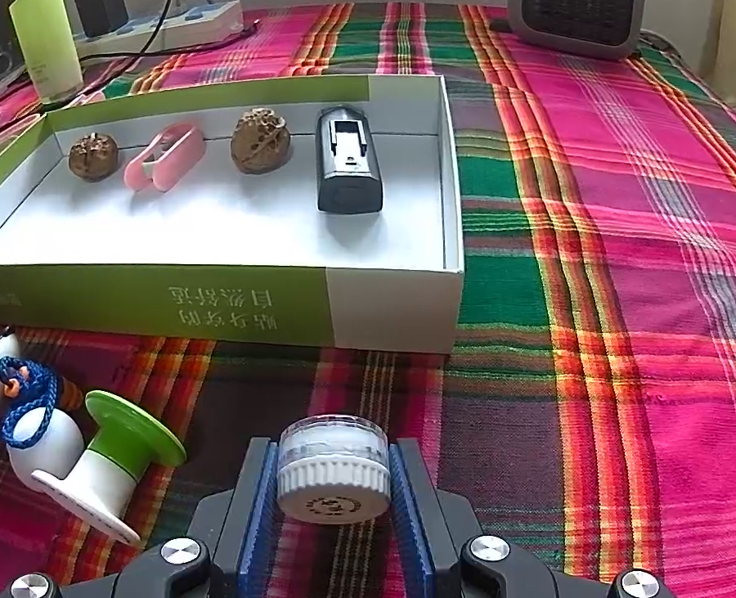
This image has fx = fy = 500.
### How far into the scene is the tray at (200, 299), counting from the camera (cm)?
around 14.9 centimeters

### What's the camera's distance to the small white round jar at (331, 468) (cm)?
around 10.5 centimeters

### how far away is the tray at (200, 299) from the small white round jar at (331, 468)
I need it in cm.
around 7.2 centimeters

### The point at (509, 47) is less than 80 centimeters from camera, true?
yes

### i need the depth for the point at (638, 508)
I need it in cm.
around 11.8 centimeters

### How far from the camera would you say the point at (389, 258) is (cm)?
around 19.0 centimeters

